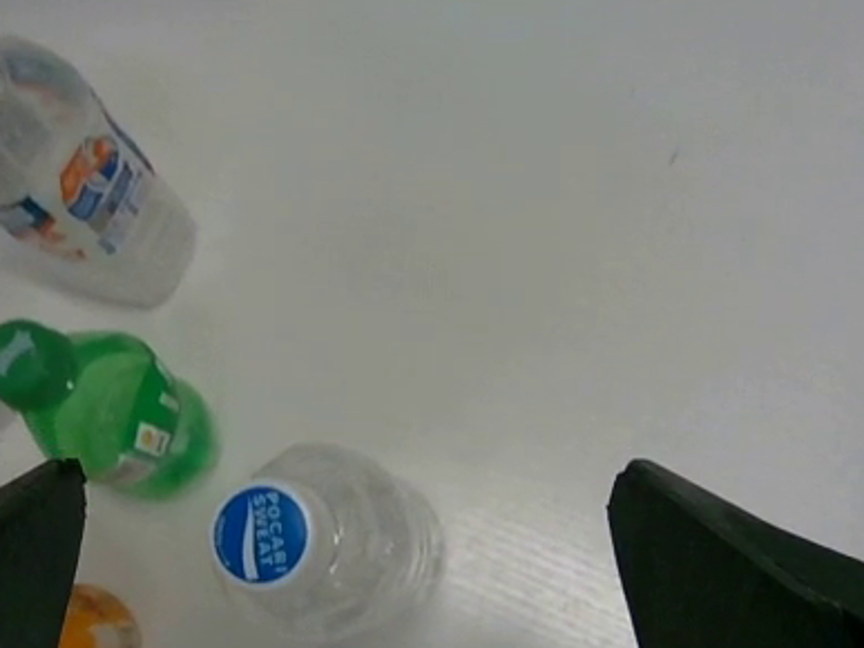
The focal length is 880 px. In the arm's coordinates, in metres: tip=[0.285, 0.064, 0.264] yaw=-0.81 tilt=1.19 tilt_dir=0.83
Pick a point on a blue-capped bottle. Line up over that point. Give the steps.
Blue-capped bottle: pixel (320, 539)
Spot straight below the gripper: (448, 591)
Error right in the image: about -0.021 m
Error up in the image: about 0.000 m
Image right, in the arm's axes = (cos(yaw), sin(yaw)) = (cos(-0.81), sin(-0.81)) = (0.689, -0.724)
Image up, in the arm's axes = (-sin(yaw), cos(yaw)) = (0.724, 0.689)
Move = error right * image right + error up * image up = -0.021 * (0.689, -0.724) + 0.000 * (0.724, 0.689) = (-0.014, 0.015) m
Goal = tip + move = (0.285, 0.064) + (-0.014, 0.015) = (0.271, 0.079) m
Length of the move = sqrt((-0.014)^2 + 0.015^2) = 0.021 m
Lined up already (within 0.02 m)? 0.021 >= 0.02, so no
